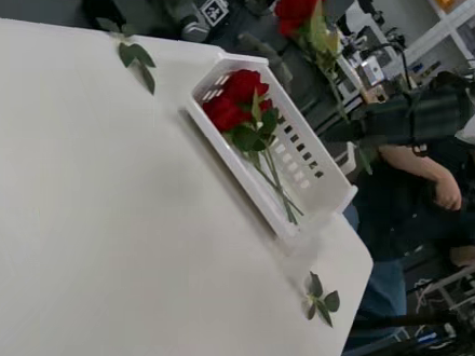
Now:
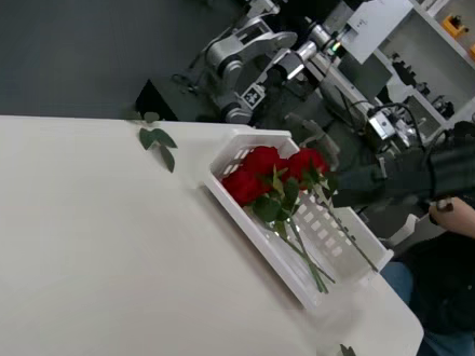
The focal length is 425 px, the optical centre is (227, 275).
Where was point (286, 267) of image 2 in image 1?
[264, 198]
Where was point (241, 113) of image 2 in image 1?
[198, 29]
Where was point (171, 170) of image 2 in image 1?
[151, 93]
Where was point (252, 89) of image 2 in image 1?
[214, 2]
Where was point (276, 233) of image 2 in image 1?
[251, 163]
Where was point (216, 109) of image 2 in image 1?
[172, 21]
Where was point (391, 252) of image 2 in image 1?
[355, 188]
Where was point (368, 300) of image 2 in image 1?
[329, 232]
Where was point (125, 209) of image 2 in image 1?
[114, 132]
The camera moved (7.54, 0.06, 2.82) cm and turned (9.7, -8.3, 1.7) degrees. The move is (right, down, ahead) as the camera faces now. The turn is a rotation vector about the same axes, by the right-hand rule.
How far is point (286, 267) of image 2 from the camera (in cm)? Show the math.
Match in image 1: (264, 198)
Lens distortion: small
With the camera's turn undone = (264, 198) rotated by (-9.7, 8.3, -1.7) degrees = (325, 268)
Shift in x = 325 - 286 = 39 px
Pixels from centre = 325 - 227 = 98 px
Depth = (focal length * move right - pixels from centre * move ahead) / shift = (425 * 7.54 - 98 * 2.82) / 39 = (3204.5 - 276.36) / 39 = 2928.14 / 39 = 75.1 cm
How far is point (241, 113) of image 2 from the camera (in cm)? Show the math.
Match in image 1: (198, 29)
Lens distortion: small
With the camera's turn undone = (198, 29) rotated by (-9.7, 8.3, -1.7) degrees = (254, 117)
Shift in x = 254 - 241 = 13 px
Pixels from centre = 254 - 227 = 27 px
Depth = (focal length * move right - pixels from centre * move ahead) / shift = (425 * 7.54 - 27 * 2.82) / 13 = (3204.5 - 76.14) / 13 = 3128.36 / 13 = 240.6 cm
